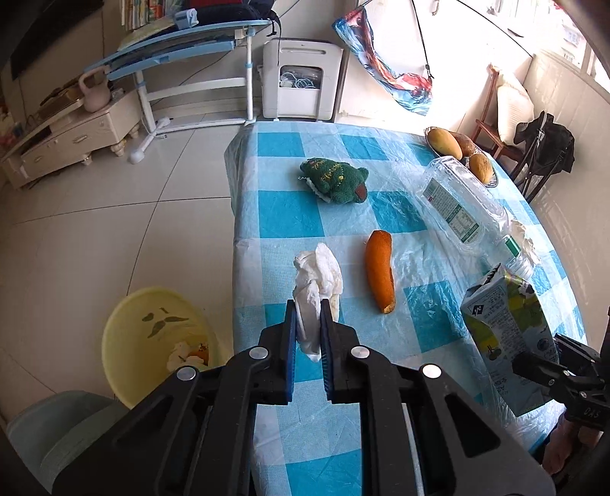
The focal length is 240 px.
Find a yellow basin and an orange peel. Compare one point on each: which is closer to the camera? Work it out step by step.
Yellow basin: at (153, 343), depth ≈ 39.8 cm
Orange peel: at (379, 271), depth ≈ 16.8 cm
Comparison: 16.8 < 39.8
Answer: orange peel
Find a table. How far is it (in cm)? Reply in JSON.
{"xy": [267, 214], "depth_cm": 20.5}
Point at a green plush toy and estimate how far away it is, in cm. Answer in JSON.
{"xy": [336, 181], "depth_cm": 20.6}
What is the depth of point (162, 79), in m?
0.900
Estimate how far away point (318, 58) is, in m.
0.802
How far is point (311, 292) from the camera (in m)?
0.118
